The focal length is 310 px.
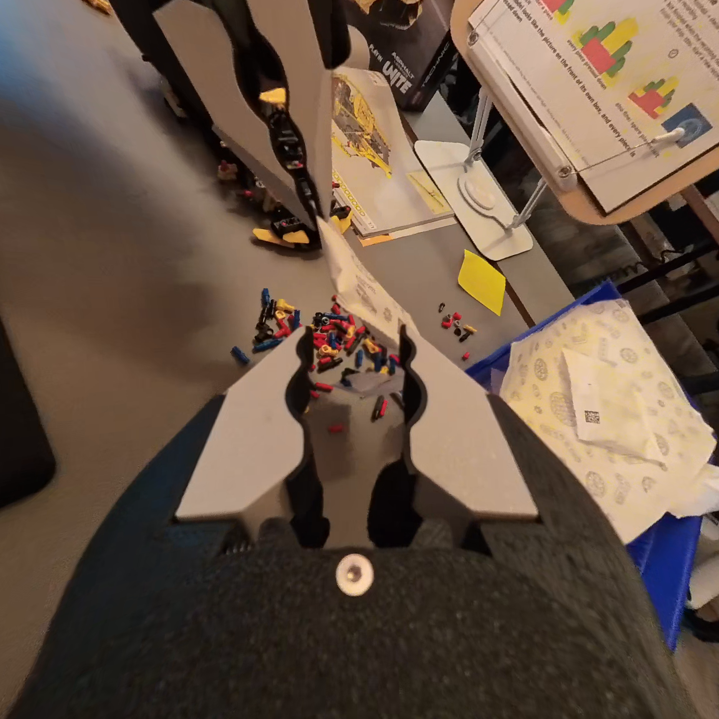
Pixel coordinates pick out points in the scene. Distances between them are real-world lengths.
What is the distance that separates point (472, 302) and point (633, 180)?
0.19 metres

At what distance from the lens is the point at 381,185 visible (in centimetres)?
40.4

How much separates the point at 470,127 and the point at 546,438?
239.8cm

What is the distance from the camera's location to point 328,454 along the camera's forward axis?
244mm

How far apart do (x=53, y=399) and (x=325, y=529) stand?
189 mm

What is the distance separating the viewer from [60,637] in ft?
0.15

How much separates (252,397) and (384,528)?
0.653ft

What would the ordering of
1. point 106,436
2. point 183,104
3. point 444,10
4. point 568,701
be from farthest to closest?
point 444,10 > point 183,104 > point 106,436 > point 568,701

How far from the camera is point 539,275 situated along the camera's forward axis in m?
0.51

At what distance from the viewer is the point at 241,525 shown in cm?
6.2

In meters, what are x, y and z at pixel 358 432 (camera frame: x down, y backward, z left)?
(0.062, -0.263, 0.001)

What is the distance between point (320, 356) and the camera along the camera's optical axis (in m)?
0.27

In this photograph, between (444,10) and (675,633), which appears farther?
(444,10)

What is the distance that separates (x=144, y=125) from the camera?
27.8 cm

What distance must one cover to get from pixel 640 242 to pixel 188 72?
4.04 m

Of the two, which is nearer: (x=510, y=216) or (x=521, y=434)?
(x=521, y=434)

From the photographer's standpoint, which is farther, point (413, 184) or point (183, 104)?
point (413, 184)

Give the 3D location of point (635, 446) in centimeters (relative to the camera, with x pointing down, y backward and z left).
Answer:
(7.4, -26.4, -23.6)

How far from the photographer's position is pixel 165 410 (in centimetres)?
20.5

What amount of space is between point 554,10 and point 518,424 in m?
0.48

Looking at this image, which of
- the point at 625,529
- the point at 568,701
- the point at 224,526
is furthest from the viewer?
the point at 625,529

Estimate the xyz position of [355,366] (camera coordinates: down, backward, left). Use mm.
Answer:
(6, -280, 3)

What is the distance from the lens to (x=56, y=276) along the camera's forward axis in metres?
0.20
